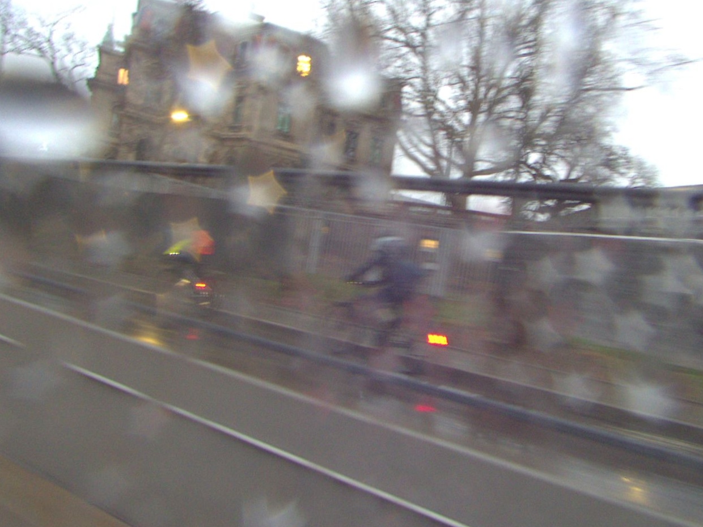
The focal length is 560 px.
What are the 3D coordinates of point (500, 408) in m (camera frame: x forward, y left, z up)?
(9.31, -2.55, -2.38)

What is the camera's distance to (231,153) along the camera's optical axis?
51.9m

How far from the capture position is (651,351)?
9.41 m

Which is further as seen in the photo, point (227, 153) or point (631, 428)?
point (227, 153)

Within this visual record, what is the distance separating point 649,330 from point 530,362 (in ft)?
8.05

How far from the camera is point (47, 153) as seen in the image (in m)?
33.0

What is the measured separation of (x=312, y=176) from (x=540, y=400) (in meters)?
26.9

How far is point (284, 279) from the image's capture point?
14.1 meters

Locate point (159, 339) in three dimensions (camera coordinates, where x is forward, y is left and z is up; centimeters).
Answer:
(333, 111, -43)

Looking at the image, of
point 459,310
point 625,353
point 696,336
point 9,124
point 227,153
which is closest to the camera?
point 696,336

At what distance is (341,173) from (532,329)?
49.2 m

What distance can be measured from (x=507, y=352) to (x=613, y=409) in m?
2.91

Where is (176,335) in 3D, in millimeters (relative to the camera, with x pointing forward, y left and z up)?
(3422, 1040, -421)

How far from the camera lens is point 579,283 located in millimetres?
11004

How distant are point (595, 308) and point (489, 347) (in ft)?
8.67

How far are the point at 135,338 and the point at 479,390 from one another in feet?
16.8

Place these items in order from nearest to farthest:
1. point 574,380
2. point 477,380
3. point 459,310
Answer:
point 477,380
point 574,380
point 459,310

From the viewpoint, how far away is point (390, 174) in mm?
59583

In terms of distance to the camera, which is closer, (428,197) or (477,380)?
(477,380)

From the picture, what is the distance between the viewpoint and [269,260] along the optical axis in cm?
1447

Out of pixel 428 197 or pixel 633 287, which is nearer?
pixel 633 287

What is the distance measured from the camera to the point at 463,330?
1064 cm

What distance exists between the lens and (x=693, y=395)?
7712mm
